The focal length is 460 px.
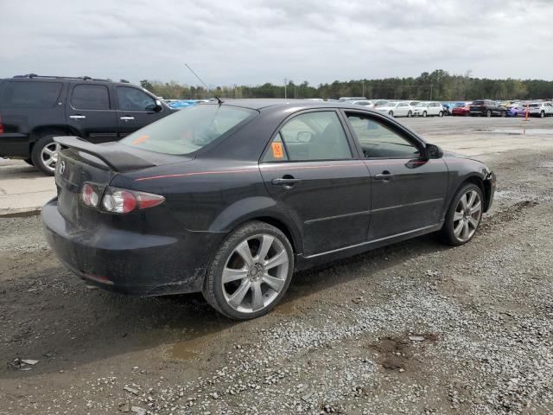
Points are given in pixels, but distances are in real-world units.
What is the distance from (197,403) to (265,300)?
106 centimetres

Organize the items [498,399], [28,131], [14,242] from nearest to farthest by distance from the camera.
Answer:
1. [498,399]
2. [14,242]
3. [28,131]

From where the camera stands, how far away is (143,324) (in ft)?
10.6

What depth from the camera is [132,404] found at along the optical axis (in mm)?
2416

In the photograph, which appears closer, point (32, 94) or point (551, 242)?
point (551, 242)

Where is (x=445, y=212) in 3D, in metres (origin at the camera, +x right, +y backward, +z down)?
(1.76, -4.75, 0.05)

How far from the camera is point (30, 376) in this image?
103 inches

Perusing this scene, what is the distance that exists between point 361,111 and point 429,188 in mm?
1051

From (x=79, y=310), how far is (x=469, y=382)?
8.90 feet

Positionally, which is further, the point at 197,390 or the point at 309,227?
the point at 309,227

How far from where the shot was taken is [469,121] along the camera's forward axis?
33719mm

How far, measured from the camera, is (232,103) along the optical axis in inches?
154

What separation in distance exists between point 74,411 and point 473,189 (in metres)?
4.36

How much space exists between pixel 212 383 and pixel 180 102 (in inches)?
1013

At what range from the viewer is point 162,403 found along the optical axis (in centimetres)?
243

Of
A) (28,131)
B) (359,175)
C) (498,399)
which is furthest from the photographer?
(28,131)

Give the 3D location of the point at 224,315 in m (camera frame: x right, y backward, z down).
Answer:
(-0.37, -3.23, 0.76)

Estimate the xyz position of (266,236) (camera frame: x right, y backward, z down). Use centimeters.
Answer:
(-7, -324, 21)

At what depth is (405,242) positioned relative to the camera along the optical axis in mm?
5125

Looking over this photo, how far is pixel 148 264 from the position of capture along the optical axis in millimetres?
2777

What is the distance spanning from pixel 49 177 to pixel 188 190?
679cm

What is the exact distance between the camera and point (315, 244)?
3607 mm

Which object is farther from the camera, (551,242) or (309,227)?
(551,242)
